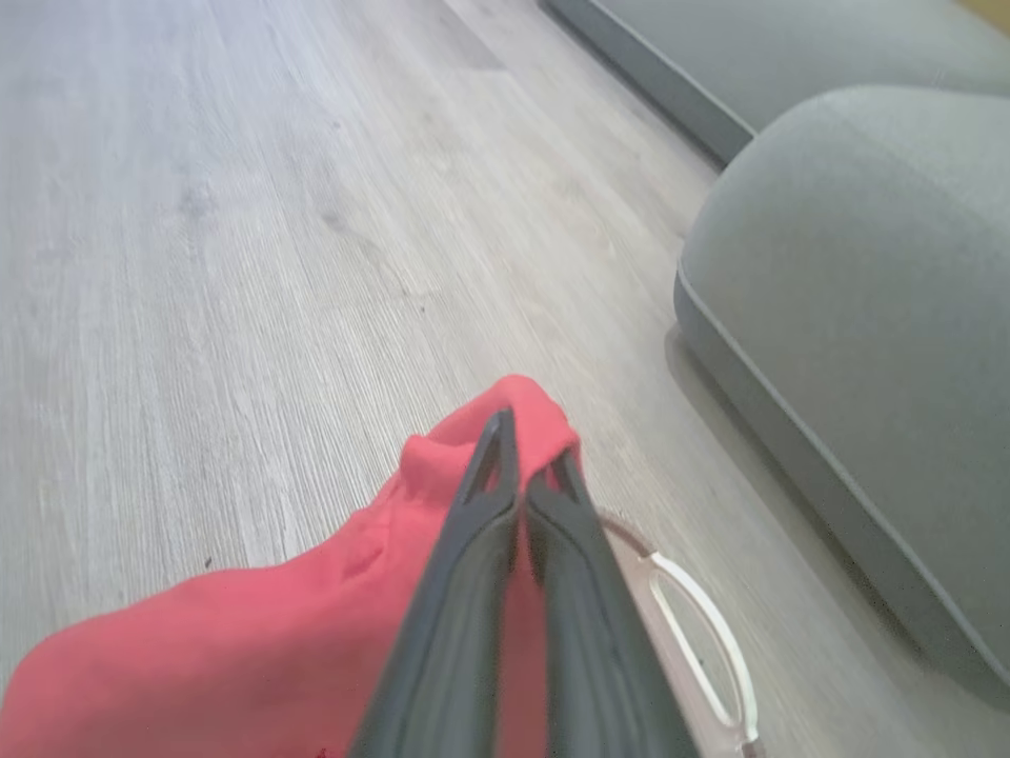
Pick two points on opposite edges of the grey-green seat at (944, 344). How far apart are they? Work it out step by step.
Real span ~ 55.5 cm
Edge pixels: (944, 92), (944, 672)
Apparent span = 672 - 92 = 580 px
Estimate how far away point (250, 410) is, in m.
0.516
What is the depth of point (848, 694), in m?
0.487
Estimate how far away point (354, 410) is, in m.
0.546
